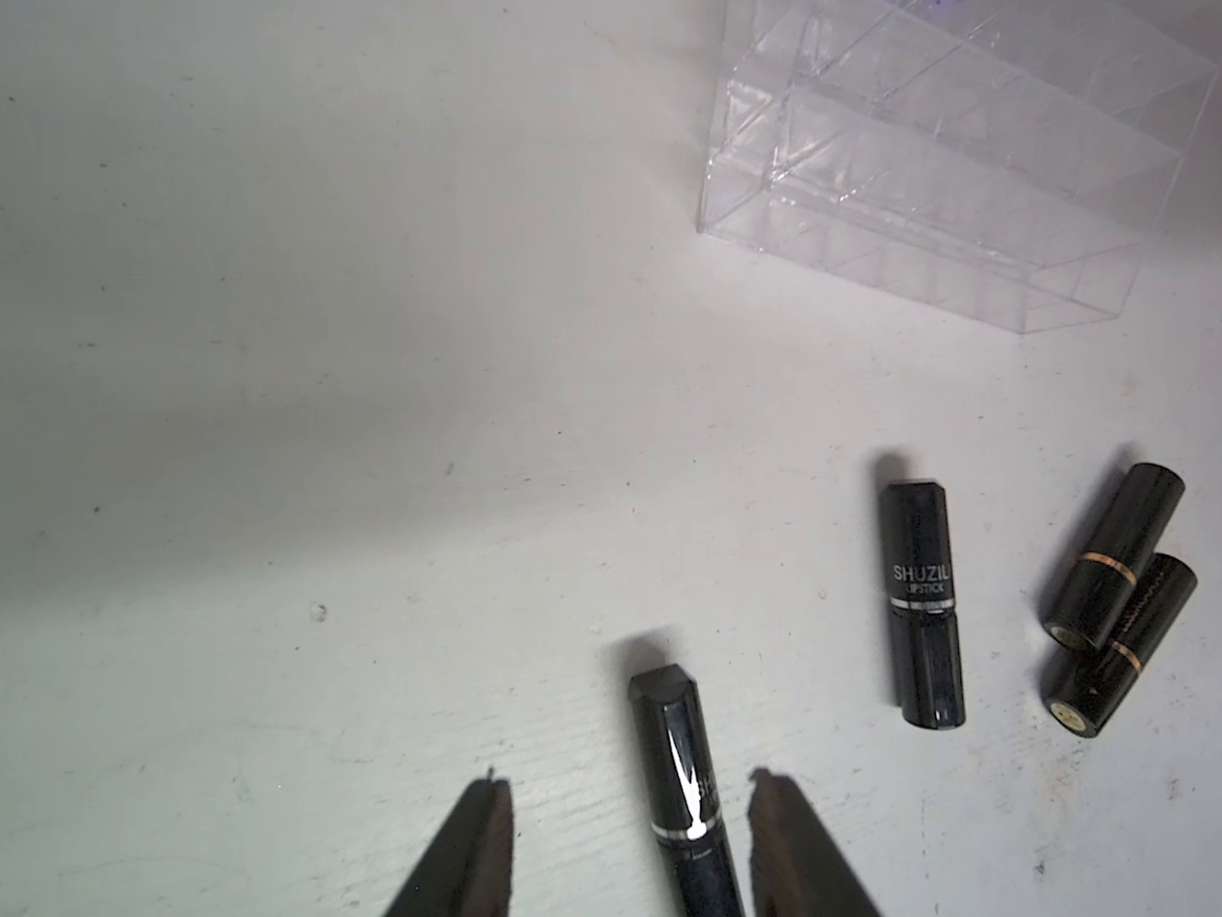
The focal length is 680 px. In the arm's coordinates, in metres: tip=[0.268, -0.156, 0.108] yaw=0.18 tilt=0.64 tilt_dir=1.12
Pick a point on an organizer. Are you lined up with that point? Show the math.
Organizer: pixel (906, 192)
Going straight down, the gripper lands at: (490, 637)
Gap right in the picture ≈ 0.145 m
Gap up in the picture ≈ 0.132 m
Picture right, in the arm's axes = (cos(yaw), sin(yaw)) = (cos(0.18), sin(0.18)) = (0.984, 0.179)
Picture up, in the arm's axes = (-sin(yaw), cos(yaw)) = (-0.179, 0.984)
Move = gap right × picture right + gap up × picture up = 0.145 × (0.984, 0.179) + 0.132 × (-0.179, 0.984) = (0.119, 0.156) m
Target = tip + move = (0.268, -0.156) + (0.119, 0.156) = (0.387, 0.000) m
Length of the move = √(0.119² + 0.156²) = 0.196 m
Lined up (within 0.02 m)? 0.196 ≥ 0.02, so no
